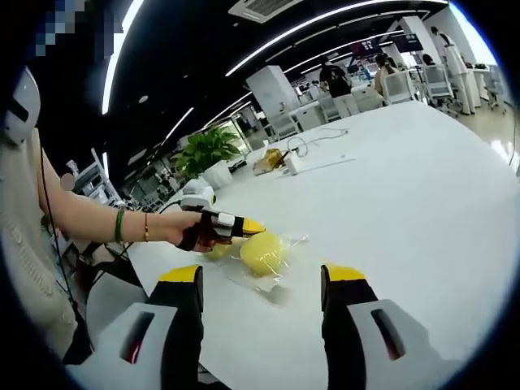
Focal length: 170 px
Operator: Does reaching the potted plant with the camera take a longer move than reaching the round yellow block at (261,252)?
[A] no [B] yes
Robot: [B]
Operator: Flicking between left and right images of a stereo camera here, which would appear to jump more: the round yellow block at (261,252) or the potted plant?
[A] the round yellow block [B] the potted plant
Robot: [A]
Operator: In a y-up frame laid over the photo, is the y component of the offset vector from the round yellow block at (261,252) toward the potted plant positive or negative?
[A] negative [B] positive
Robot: [B]
